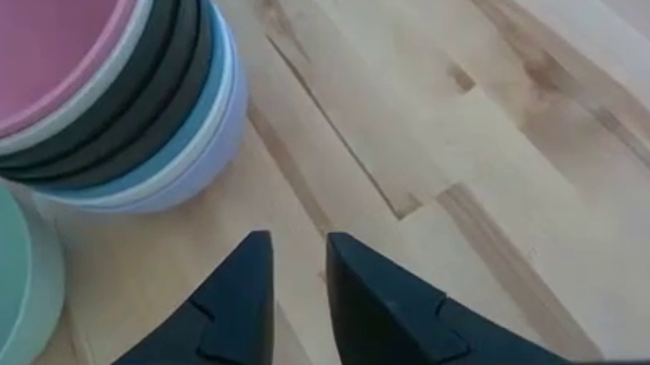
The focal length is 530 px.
| the surface at [469, 117] z distance from camera | 13 in |
| the surface at [548, 7] distance to camera | 13 in |
| the surface at [325, 225] observed depth | 13 in |
| real distance the surface at [91, 310] to the surface at [325, 225] | 7 in |
| distance from camera to the surface at [91, 310] | 14 in |
| the surface at [25, 121] depth value | 7 in |
